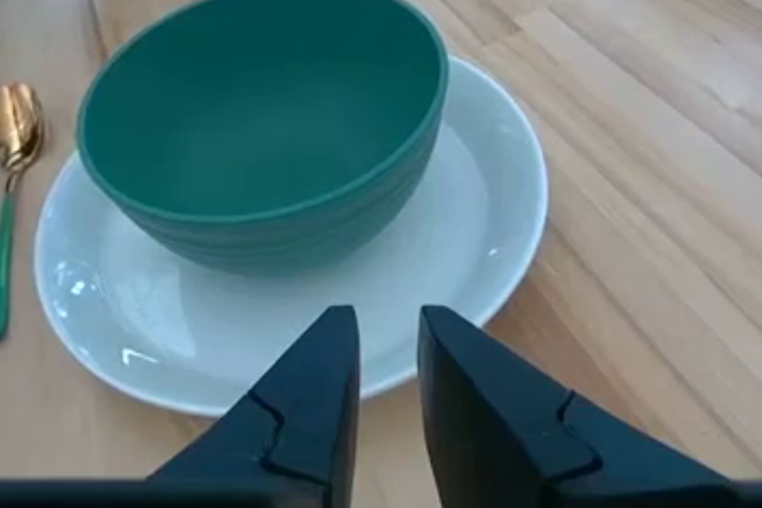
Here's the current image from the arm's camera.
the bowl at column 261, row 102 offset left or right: Left 4.6 centimeters
